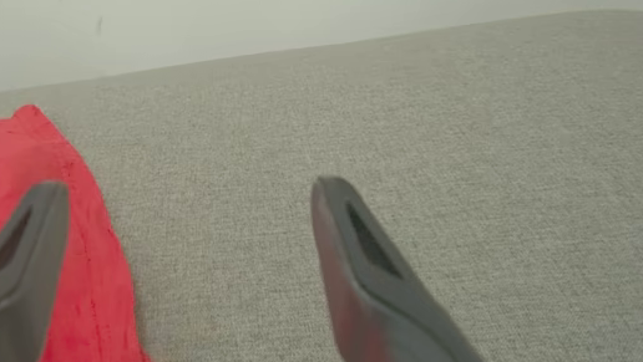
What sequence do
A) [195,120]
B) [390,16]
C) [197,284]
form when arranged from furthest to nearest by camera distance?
1. [390,16]
2. [195,120]
3. [197,284]

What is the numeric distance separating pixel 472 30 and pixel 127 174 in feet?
0.988

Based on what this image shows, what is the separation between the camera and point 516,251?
0.853 feet

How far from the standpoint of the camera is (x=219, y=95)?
1.313 ft

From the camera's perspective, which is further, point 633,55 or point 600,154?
point 633,55

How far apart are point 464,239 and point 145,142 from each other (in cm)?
18.7

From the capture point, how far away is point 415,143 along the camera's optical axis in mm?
329

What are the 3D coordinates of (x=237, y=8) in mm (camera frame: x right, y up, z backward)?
(-86, 178, -614)

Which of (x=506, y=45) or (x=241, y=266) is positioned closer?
(x=241, y=266)

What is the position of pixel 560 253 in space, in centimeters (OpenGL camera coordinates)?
(9.3, -2.9, -26.0)

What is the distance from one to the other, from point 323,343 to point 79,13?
503 mm

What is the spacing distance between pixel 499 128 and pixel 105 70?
44.2 cm

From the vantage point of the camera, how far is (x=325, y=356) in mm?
221

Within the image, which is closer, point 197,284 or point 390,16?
point 197,284

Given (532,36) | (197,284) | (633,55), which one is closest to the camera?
(197,284)

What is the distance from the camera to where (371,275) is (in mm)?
90

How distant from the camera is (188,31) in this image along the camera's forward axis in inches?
24.34

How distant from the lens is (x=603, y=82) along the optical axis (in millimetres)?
386

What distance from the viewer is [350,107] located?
0.371 metres

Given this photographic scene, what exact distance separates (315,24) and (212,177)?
1.193 feet

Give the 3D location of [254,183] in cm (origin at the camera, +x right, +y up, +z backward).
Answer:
(-3.4, -0.1, -30.5)

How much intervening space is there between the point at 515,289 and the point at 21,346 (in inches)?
7.91

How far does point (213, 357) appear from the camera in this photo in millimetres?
220
